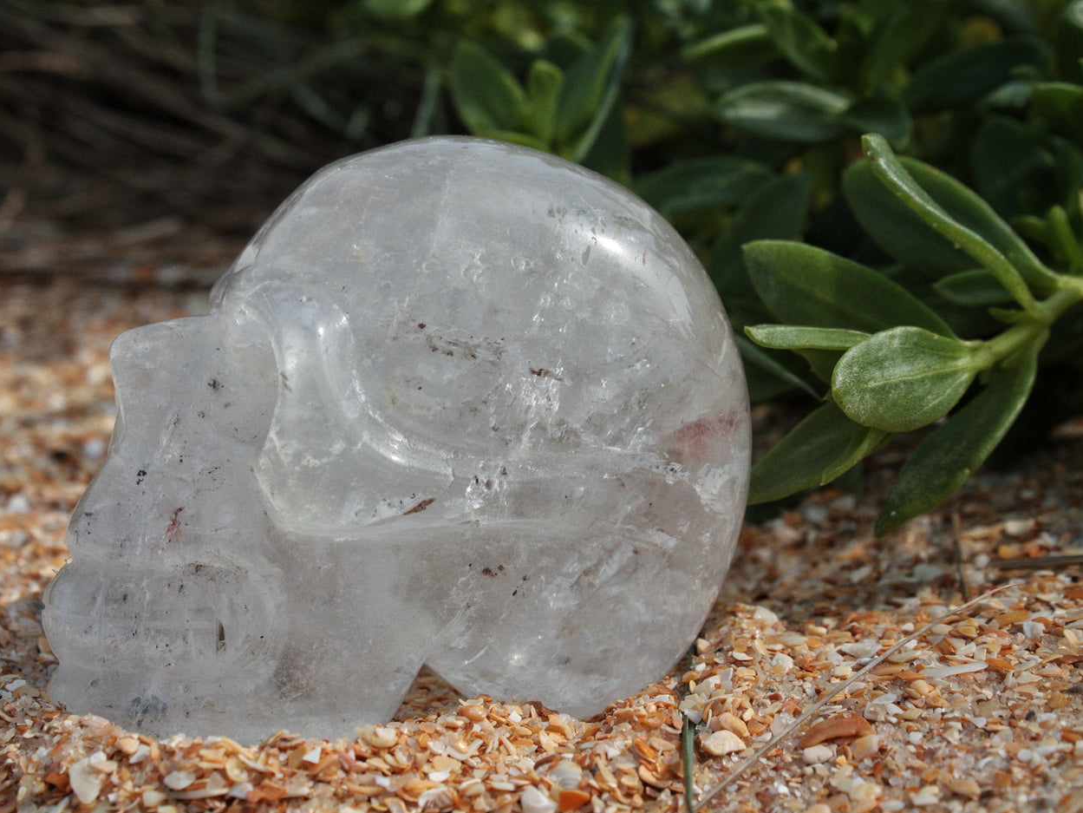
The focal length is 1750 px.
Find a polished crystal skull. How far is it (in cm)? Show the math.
Location: (409, 459)
Edges: (53, 645), (714, 298)
Size in the image = √((714 − 53)² + (645 − 298)²) = 747 px
Physical size ≈ 11.5 cm
Depth = focal length × physical size / size in the image = 1750 × 11.5 / 747 = 26.9 cm
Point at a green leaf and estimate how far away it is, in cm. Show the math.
Location: (831, 291)
Edges: (747, 264), (947, 326)
Size in the image = √((947 − 747)² + (326 − 264)²) = 209 px
Physical size ≈ 3.5 cm
Depth = focal length × physical size / size in the image = 1750 × 3.5 / 209 = 29.3 cm
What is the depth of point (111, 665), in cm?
27.1
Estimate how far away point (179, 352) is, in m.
0.275
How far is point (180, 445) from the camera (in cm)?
27.0
